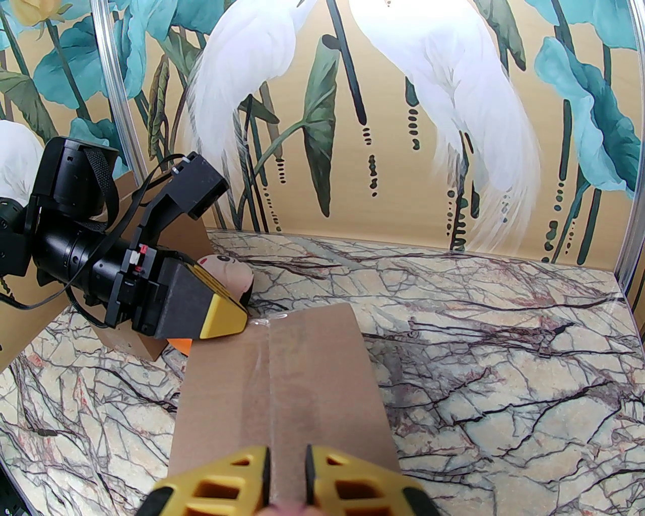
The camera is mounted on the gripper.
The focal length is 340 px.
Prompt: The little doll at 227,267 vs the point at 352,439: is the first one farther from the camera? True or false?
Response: true

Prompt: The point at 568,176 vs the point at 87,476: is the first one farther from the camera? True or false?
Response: true

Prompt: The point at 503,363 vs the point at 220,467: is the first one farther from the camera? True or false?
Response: true

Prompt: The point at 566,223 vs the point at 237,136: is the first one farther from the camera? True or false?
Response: false

